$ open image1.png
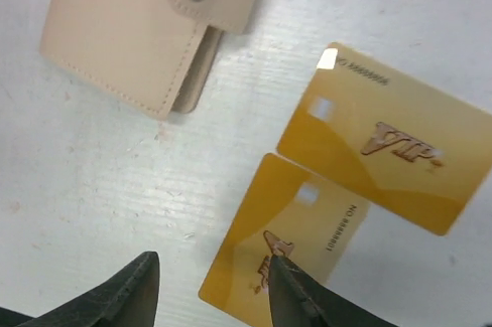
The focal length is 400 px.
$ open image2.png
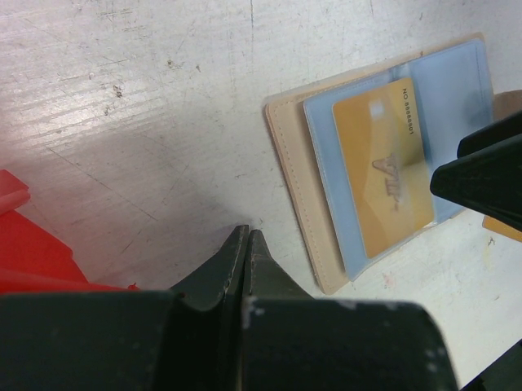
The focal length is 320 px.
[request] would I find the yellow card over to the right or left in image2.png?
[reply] Right.
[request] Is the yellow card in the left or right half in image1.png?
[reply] Right.
